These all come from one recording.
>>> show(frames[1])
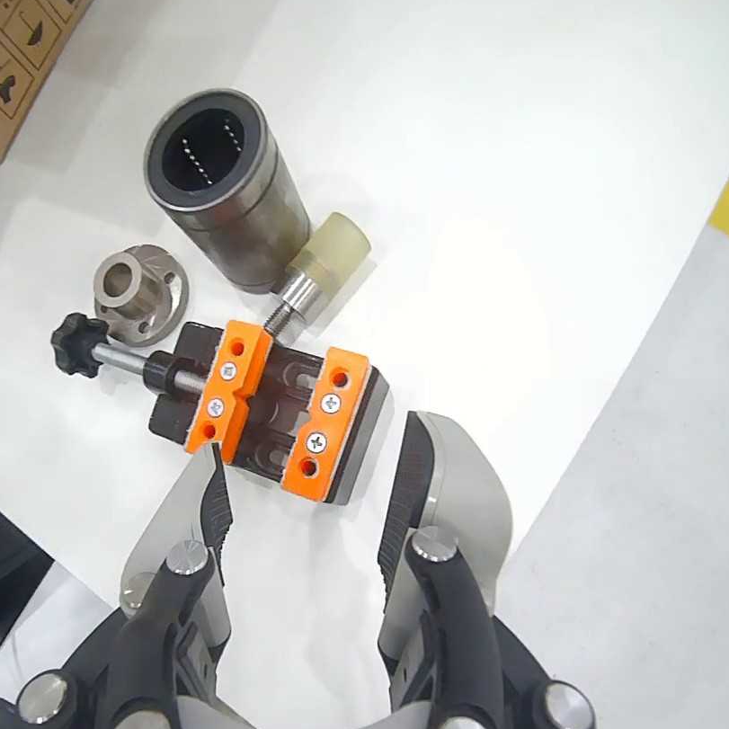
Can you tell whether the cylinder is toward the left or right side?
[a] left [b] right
a
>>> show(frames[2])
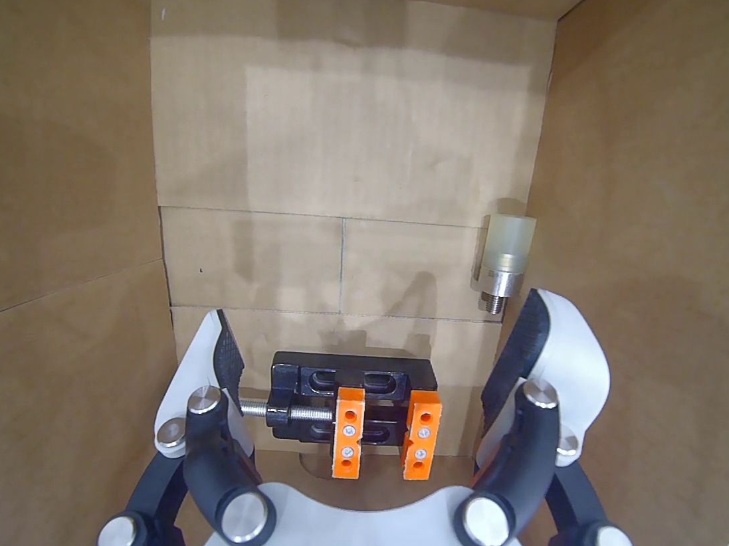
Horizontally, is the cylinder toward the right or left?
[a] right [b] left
a
